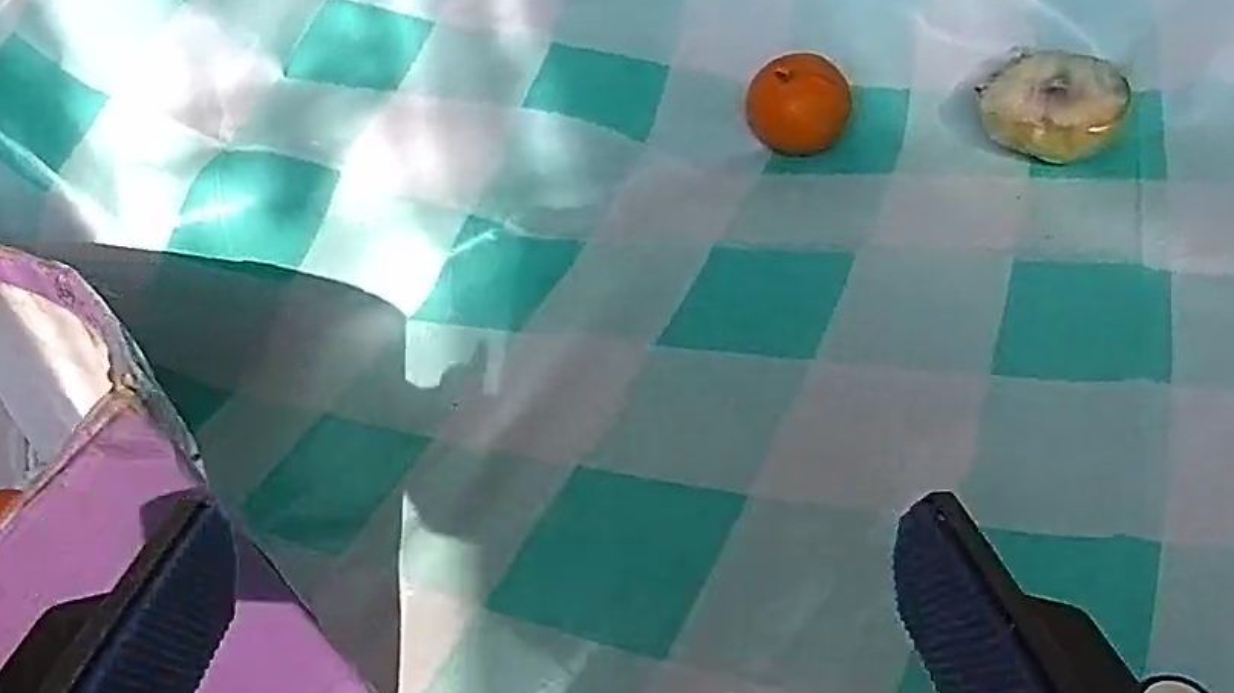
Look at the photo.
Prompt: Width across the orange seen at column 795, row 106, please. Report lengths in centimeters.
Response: 4.6 centimeters

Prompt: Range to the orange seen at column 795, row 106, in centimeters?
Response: 38.3 centimeters

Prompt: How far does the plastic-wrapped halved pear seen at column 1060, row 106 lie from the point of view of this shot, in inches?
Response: 12.6 inches

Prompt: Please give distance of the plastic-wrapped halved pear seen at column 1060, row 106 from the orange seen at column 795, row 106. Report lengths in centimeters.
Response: 11.1 centimeters

